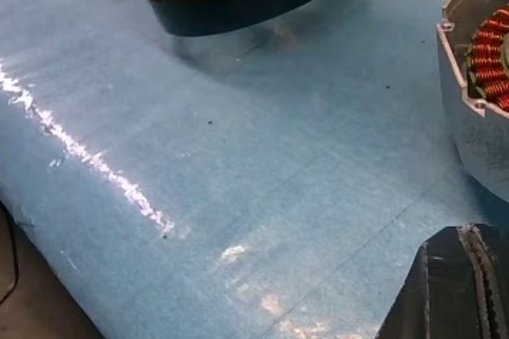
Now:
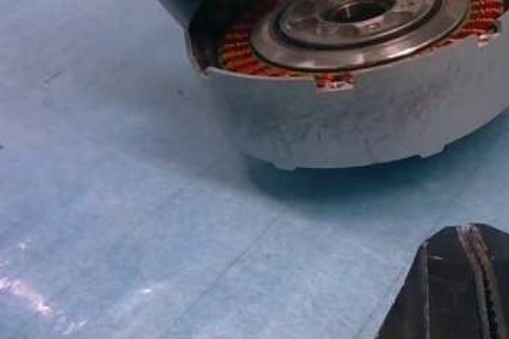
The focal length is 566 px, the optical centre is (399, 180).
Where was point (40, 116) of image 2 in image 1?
[245, 94]
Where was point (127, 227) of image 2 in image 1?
[351, 247]
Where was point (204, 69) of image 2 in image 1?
[463, 97]
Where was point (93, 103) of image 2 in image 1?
[297, 87]
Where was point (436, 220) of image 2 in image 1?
out of view
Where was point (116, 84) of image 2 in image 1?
[319, 68]
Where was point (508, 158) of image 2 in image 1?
out of view
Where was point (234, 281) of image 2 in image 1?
hidden
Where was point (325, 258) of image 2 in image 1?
out of view
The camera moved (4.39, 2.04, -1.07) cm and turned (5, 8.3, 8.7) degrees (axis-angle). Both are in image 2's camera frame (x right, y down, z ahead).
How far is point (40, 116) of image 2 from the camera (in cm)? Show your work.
Match in image 1: (245, 94)
Lens distortion: small
Without the rotation = (245, 94) rotated by (-5, -8.3, -8.7) degrees = (146, 172)
Shift in x = 146 - 40 = 106 px
Pixels from centre = 146 - 399 = -253 px
Depth = (focal length * move right - pixels from centre * move ahead) / shift = (566 * 4.39 - (-253) * (-1.07)) / 106 = (2484.74 - 270.71) / 106 = 2214.03 / 106 = 20.9 cm
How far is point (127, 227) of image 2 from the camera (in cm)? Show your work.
Match in image 1: (351, 247)
Lens distortion: small
Without the rotation = (351, 247) rotated by (-5, -8.3, -8.7) degrees = (281, 313)
Shift in x = 281 - 127 = 154 px
Pixels from centre = 281 - 399 = -118 px
Depth = (focal length * move right - pixels from centre * move ahead) / shift = (566 * 4.39 - (-118) * (-1.07)) / 154 = (2484.74 - 126.26) / 154 = 2358.48 / 154 = 15.3 cm
